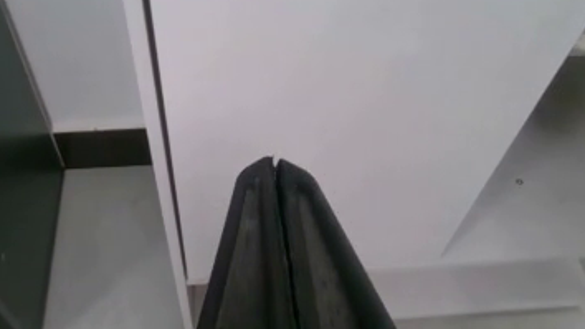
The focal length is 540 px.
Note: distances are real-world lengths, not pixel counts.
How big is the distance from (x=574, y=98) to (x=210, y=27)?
0.43 m

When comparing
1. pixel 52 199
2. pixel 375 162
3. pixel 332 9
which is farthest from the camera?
pixel 52 199

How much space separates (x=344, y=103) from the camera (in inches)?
10.66

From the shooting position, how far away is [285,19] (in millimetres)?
227

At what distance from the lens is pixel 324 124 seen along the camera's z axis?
280 mm

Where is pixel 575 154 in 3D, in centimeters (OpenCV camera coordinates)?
(24.4, -0.7, 50.1)

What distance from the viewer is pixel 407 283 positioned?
1.689ft

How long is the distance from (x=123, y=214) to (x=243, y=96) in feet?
1.13

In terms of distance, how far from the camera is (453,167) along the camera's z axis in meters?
0.33

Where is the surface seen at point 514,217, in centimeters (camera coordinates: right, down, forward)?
(17.9, 4.4, 45.9)

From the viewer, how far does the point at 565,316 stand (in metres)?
0.53

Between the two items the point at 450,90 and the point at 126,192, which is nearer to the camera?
the point at 450,90

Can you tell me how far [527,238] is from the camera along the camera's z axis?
44.9cm

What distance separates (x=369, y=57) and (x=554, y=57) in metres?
0.09

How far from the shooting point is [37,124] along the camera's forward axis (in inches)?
19.42

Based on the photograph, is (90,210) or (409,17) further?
(90,210)

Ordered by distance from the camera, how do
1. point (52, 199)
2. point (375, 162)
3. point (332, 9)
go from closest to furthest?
point (332, 9) < point (375, 162) < point (52, 199)

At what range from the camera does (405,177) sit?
12.92 inches

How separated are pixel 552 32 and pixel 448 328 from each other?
33.4cm

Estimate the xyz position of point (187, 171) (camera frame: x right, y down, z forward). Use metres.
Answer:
(-0.058, 0.004, 0.294)

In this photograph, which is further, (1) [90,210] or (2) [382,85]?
(1) [90,210]

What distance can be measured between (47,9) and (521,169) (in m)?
0.42

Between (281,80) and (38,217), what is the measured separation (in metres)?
0.34
